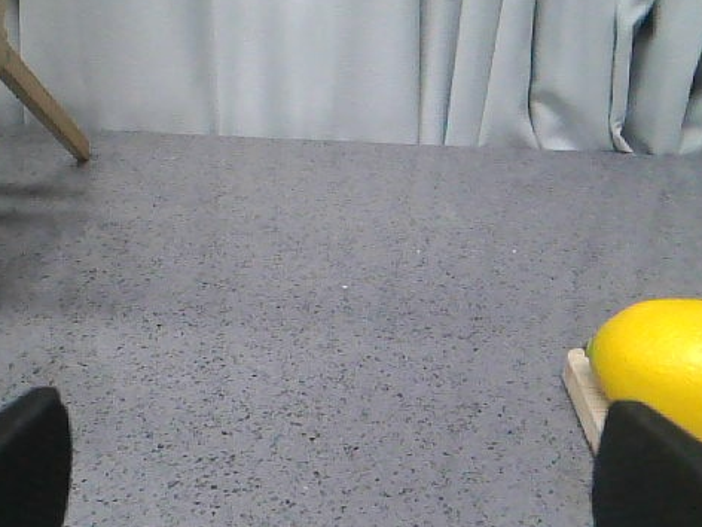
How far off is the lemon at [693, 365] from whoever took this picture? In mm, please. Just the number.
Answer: 332
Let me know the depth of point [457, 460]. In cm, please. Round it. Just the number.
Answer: 37
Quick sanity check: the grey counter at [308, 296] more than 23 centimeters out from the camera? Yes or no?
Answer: Yes
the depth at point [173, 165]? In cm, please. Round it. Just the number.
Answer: 63
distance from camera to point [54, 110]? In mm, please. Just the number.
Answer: 540
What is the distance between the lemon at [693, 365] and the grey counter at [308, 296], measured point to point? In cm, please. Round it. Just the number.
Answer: 24
